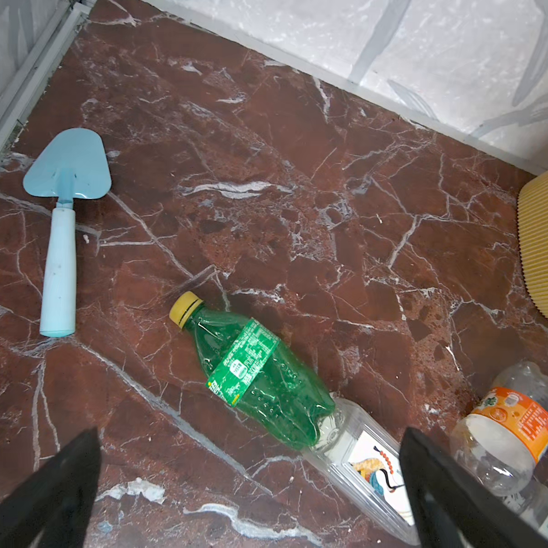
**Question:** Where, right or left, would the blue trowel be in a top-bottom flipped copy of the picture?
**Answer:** left

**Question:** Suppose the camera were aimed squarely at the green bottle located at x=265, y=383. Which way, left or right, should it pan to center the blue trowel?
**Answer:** left

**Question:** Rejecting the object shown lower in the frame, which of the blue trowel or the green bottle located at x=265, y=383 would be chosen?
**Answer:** the blue trowel

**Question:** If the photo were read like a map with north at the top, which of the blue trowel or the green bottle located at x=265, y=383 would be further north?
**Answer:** the blue trowel

